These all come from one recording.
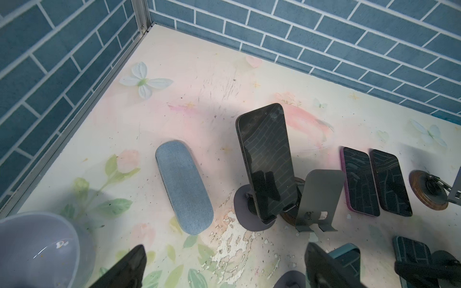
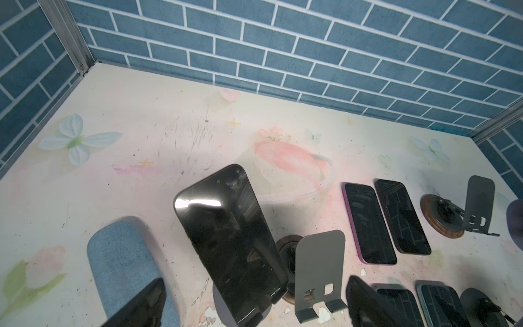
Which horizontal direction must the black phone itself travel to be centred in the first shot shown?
left
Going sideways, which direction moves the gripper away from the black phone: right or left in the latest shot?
left
